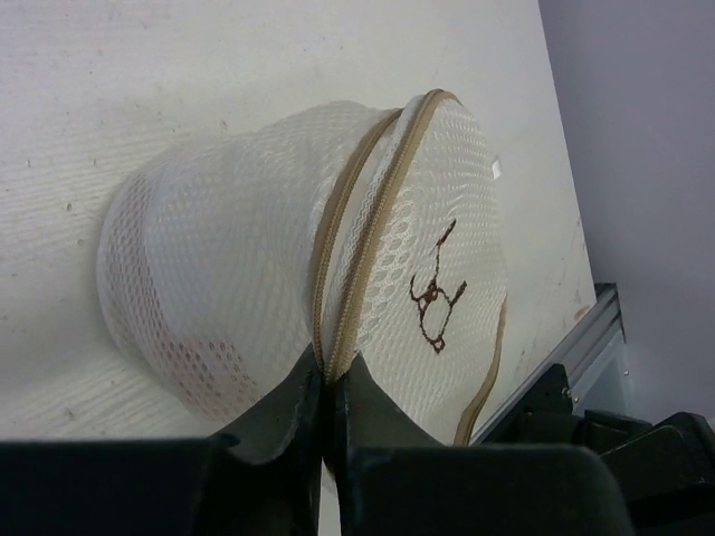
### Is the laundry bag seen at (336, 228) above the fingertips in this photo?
yes

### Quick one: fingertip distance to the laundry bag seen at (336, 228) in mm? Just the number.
44

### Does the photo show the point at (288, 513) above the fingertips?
no

